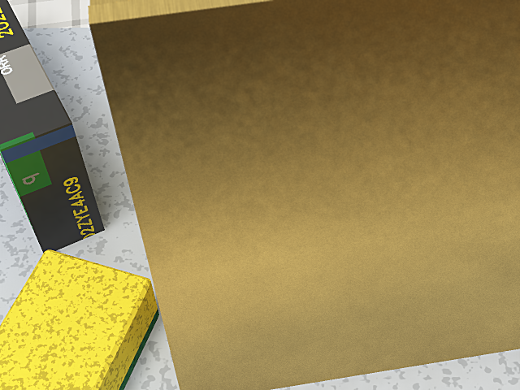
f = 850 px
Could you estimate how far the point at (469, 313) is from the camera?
15.4in
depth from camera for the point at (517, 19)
9.8in
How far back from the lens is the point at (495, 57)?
10.3in
